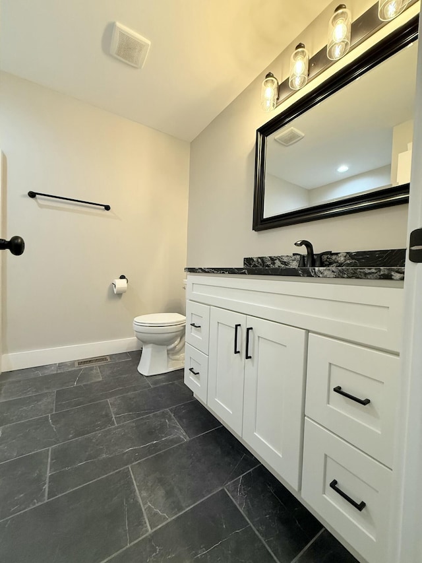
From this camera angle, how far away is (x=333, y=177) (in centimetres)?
114

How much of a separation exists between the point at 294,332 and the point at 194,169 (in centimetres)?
219

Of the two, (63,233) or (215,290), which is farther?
(63,233)

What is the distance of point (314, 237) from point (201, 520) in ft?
4.35

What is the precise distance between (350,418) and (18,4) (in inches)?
97.4

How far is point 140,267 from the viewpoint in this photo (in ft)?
7.41

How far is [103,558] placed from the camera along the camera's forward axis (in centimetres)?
63

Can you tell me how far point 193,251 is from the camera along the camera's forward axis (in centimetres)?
238

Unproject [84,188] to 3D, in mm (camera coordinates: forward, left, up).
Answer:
(1955, 1139, 839)

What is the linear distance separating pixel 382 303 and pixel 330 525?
0.65 m

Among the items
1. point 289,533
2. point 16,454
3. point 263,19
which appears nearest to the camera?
point 289,533

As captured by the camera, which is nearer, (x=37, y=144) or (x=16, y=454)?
(x=16, y=454)

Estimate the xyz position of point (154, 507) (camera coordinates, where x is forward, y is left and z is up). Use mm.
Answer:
(770, 200, -803)

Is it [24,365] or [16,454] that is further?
[24,365]

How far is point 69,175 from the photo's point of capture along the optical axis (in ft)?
6.20

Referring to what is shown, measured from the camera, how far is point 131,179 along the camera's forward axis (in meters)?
2.15

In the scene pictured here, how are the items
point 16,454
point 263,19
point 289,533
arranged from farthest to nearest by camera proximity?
1. point 263,19
2. point 16,454
3. point 289,533

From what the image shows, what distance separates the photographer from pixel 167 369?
1.81 metres

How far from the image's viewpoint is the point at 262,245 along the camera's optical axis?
155 centimetres

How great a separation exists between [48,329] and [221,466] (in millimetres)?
1758

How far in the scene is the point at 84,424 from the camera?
1.17 meters

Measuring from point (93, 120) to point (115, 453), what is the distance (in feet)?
8.21

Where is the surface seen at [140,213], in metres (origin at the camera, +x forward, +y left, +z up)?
(2.23, 0.72, 0.70)
